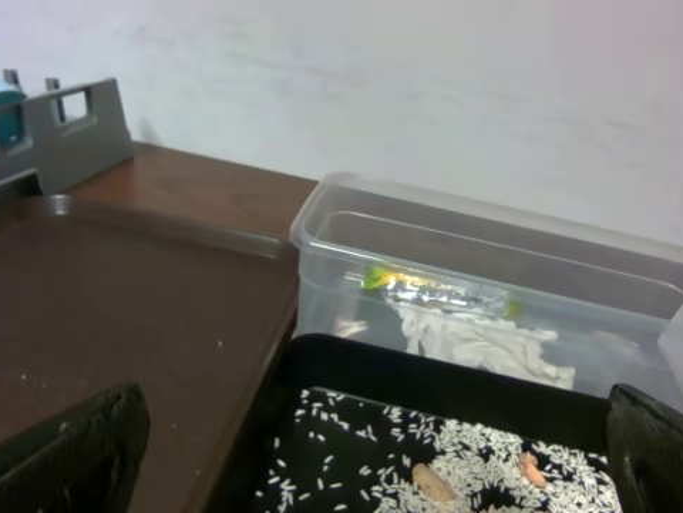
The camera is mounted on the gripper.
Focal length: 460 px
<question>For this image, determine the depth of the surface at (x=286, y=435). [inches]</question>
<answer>Close to 11.1 in.</answer>
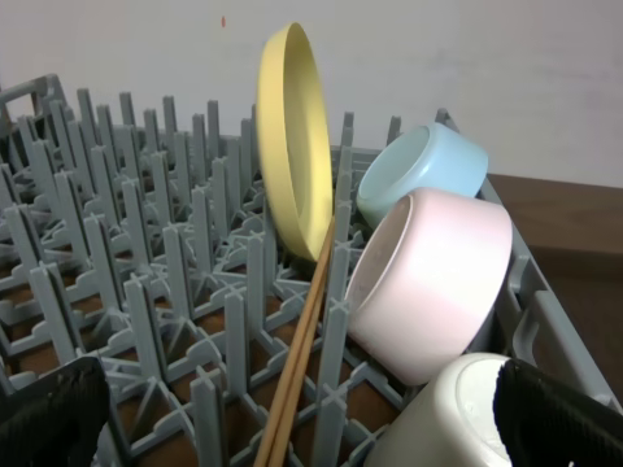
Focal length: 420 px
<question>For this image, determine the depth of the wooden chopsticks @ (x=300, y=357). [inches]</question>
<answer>Close to 10.6 in.</answer>
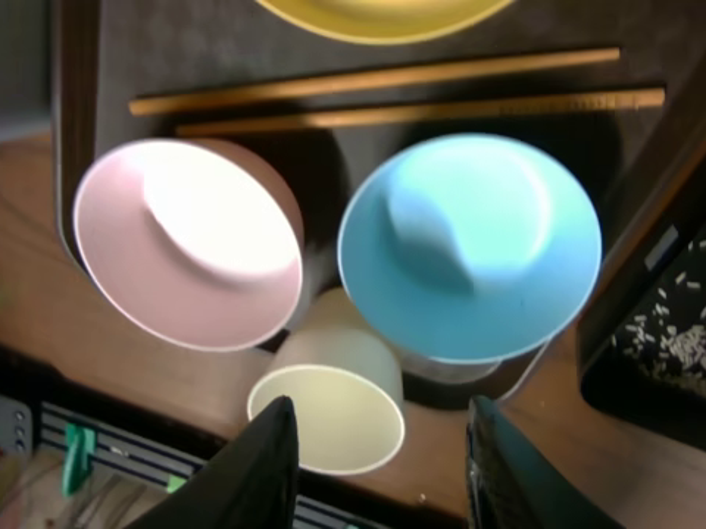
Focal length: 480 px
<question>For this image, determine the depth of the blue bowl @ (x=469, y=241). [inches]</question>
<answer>Close to 10.4 in.</answer>
